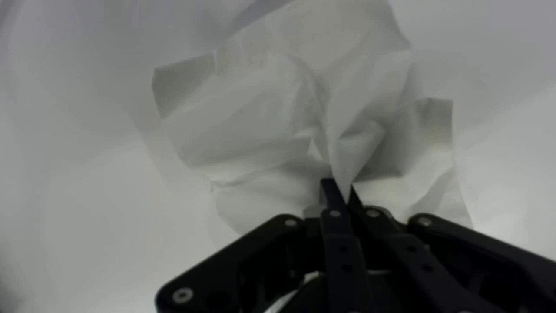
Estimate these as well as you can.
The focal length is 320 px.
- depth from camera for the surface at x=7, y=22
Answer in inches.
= 6.5
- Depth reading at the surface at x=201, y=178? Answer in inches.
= 7.0
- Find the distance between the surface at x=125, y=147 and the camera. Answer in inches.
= 7.0
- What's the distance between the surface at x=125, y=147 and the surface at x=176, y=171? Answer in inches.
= 1.2
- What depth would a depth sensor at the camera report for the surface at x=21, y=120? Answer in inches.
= 7.1
